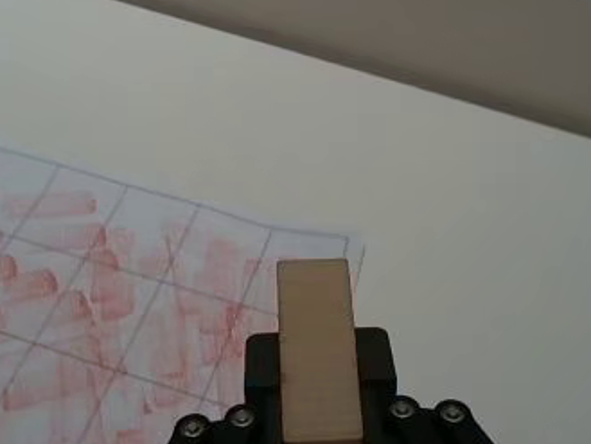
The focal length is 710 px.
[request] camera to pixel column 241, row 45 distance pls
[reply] That's 0.345 metres.
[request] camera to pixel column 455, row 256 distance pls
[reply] That's 0.285 metres.
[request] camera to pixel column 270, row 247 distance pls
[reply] That's 0.286 metres.
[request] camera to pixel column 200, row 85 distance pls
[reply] That's 0.330 metres.
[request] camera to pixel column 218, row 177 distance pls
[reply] That's 0.302 metres.
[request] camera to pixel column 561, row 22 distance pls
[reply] That's 0.293 metres.
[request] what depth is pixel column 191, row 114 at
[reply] Somewhere near 0.320 metres.
